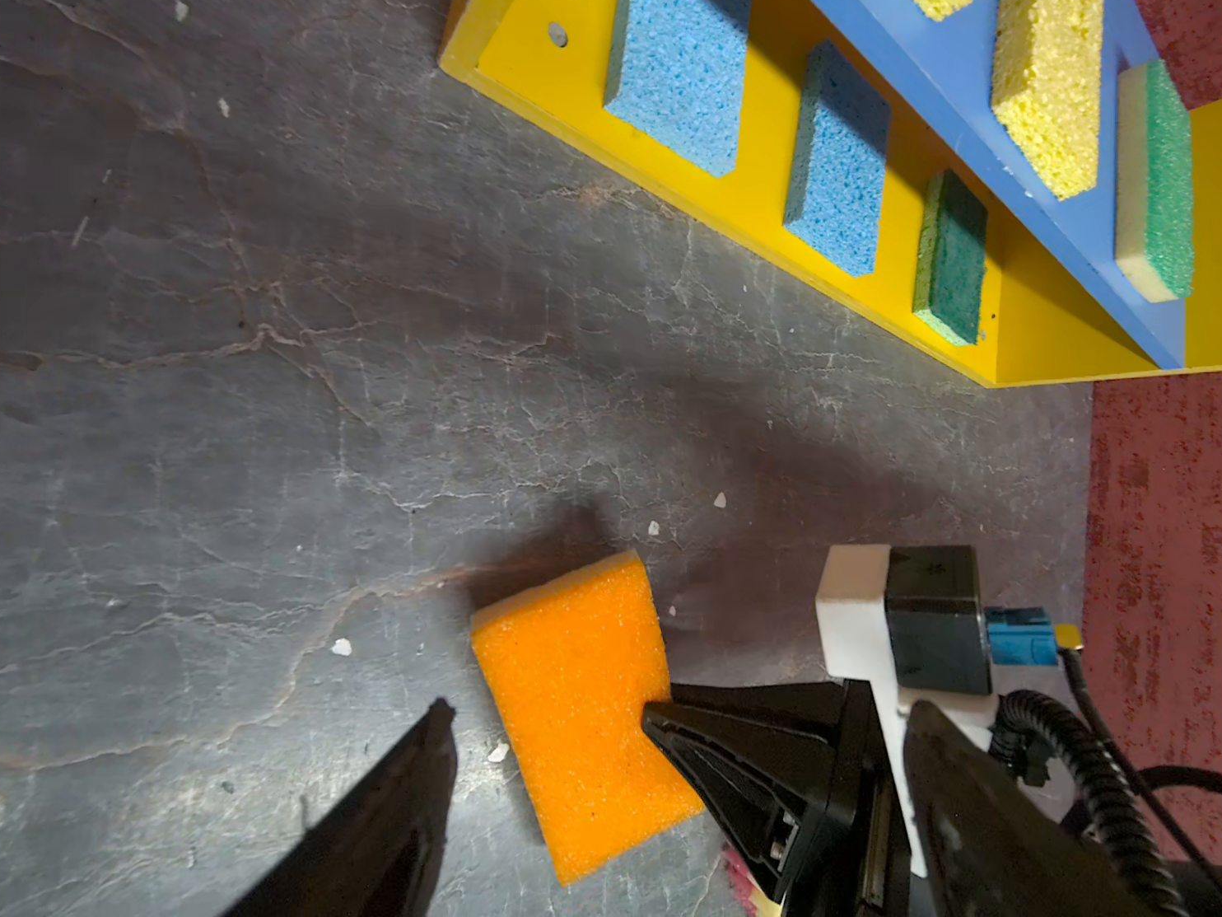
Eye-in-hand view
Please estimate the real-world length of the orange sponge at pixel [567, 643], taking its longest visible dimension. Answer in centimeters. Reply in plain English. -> Based on the photo, the length of the orange sponge at pixel [567, 643] is estimated at 11.4 centimeters.
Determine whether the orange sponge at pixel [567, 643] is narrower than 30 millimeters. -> no
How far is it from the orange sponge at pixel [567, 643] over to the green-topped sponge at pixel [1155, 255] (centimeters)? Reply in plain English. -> The Euclidean distance from the orange sponge at pixel [567, 643] to the green-topped sponge at pixel [1155, 255] measures 36.5 centimeters.
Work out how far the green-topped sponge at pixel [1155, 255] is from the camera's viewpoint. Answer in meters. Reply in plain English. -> The green-topped sponge at pixel [1155, 255] lies at roughly 0.310 meters from the camera.
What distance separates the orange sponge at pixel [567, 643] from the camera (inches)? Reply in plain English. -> The distance from the camera to the orange sponge at pixel [567, 643] is 8.6 inches.
